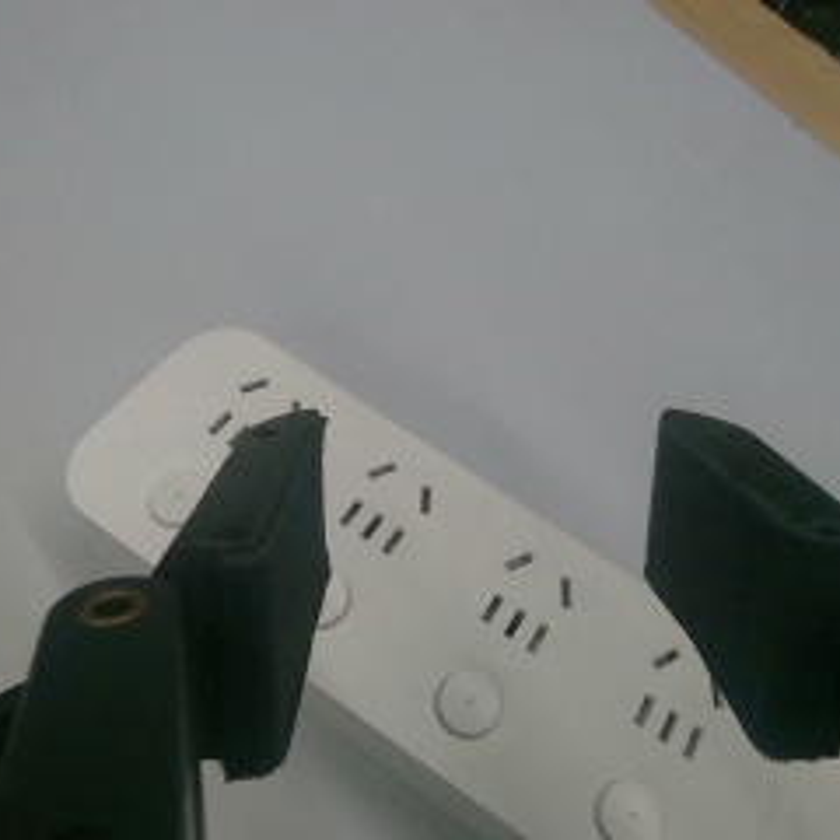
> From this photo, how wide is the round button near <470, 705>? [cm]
1.4 cm
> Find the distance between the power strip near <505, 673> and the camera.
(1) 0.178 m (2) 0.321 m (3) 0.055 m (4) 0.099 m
1
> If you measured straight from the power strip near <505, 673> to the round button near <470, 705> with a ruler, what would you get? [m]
0.012 m
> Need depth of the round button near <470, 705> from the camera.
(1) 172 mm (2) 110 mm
1
